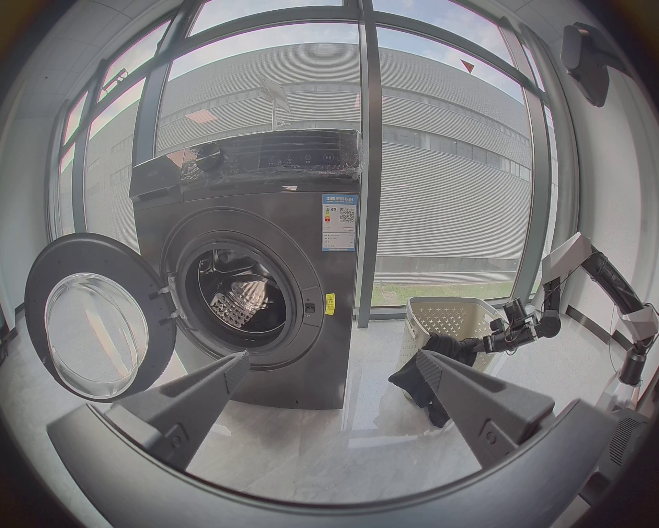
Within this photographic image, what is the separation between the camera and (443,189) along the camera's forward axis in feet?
2.970

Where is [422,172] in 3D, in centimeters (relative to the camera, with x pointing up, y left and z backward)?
(51.8, -52.9, -87.7)

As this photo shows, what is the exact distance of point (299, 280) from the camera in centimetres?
38.4

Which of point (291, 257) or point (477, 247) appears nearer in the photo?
point (291, 257)

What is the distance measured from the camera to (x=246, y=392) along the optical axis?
0.509 metres

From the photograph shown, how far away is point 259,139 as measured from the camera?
0.944 feet

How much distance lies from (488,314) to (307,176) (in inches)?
32.97

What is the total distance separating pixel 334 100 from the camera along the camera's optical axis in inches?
30.37

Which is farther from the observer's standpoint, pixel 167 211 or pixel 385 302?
pixel 385 302

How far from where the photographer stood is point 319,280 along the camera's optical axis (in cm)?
37.8

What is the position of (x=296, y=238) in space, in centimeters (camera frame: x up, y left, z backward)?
(5.1, 6.5, -34.7)

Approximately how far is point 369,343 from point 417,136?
1184 millimetres

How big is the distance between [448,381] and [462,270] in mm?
1350

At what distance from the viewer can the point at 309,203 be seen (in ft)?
1.069

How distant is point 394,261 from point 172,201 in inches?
41.96

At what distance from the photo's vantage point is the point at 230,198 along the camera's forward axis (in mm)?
318

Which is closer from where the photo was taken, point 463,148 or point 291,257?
point 291,257

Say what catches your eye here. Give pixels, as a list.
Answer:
- drum (240,303)
- door (96,317)
